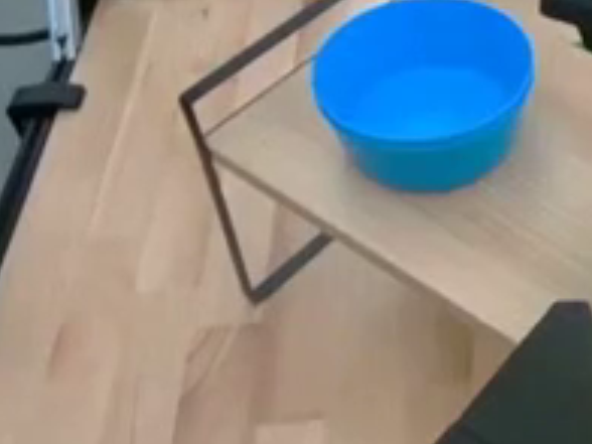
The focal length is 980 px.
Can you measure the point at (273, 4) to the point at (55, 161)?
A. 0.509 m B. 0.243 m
B. 0.243 m
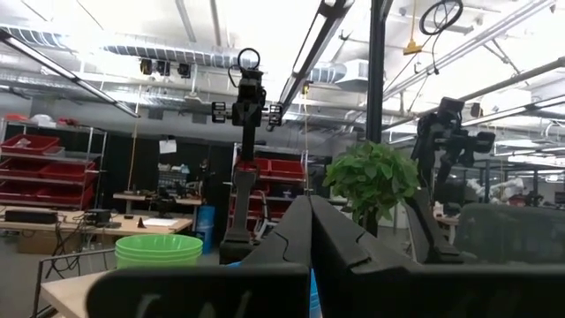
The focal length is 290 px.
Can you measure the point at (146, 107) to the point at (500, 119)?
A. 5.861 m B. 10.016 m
A. 5.861 m
